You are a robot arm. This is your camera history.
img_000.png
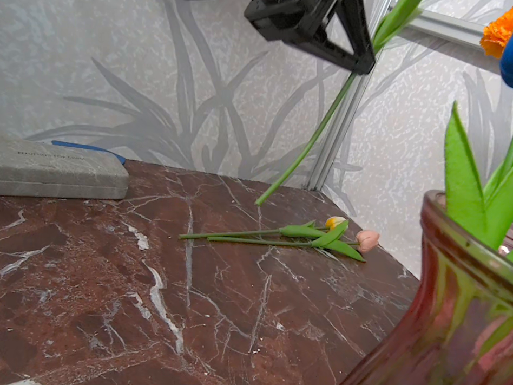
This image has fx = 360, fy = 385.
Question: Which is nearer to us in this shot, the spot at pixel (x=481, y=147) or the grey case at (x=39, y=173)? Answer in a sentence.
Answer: That would be the grey case at (x=39, y=173).

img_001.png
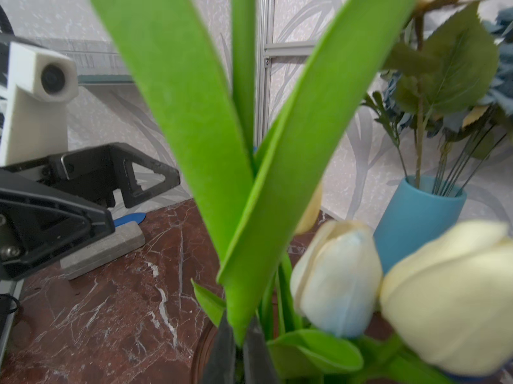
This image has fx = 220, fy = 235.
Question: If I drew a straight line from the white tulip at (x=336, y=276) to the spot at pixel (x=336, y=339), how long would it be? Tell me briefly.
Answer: Roughly 3 centimetres.

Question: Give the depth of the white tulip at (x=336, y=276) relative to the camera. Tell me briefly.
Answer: Approximately 8 centimetres.

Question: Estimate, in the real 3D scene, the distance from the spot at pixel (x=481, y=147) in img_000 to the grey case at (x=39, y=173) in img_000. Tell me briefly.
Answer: approx 66 centimetres

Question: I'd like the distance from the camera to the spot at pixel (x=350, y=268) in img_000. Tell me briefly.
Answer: Maybe 56 centimetres.

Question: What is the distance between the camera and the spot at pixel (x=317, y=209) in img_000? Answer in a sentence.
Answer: I'd say 75 centimetres.

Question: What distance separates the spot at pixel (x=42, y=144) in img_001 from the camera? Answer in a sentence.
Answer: The spot at pixel (x=42, y=144) in img_001 sits about 16 centimetres away.

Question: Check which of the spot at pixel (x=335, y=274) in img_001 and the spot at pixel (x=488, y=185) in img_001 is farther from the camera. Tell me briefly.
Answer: The spot at pixel (x=488, y=185) in img_001, I'd say.

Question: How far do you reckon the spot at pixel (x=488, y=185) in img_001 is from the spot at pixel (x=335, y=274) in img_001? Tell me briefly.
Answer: Looks like 49 centimetres.

